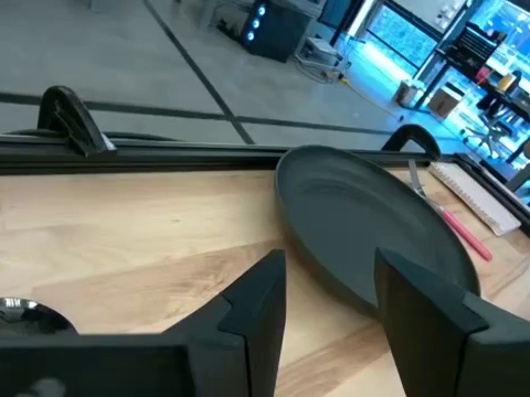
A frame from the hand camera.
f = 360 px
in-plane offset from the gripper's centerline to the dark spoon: 15.3 cm to the left, then 5.5 cm down
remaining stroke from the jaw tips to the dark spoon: 4.5 cm
